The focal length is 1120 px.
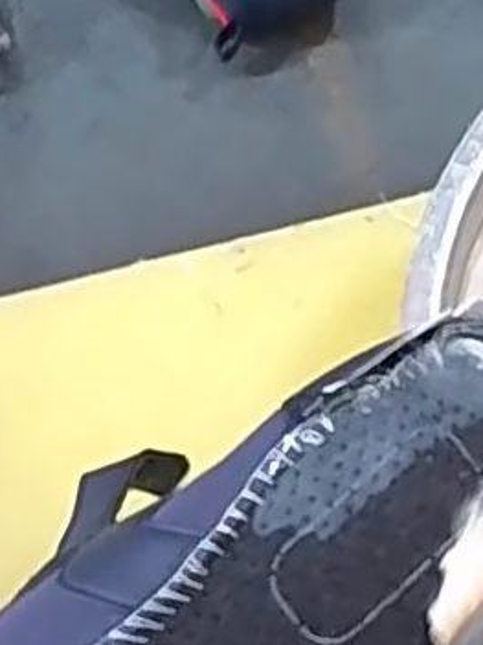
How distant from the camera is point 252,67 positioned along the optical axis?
594mm

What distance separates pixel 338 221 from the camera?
50.8cm

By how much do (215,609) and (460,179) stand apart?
0.19 meters

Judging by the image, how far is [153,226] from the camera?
58.0cm

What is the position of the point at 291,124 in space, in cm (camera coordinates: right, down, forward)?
(2.6, -10.5, 58.4)

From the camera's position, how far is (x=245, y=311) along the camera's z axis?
19.43 inches

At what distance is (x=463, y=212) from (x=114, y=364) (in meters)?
0.17

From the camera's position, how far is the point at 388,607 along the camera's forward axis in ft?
1.04

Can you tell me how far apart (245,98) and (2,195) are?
13.9 centimetres

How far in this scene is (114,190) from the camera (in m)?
0.59

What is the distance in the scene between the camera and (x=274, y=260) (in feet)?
1.64

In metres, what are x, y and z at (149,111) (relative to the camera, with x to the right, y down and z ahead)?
(-0.049, -0.113, 0.592)

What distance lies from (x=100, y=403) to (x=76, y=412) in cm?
1.1

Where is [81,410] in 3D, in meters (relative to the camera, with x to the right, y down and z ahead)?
(-0.069, 0.038, 0.488)

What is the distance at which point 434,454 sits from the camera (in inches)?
12.99

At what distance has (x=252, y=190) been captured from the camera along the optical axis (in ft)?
1.90
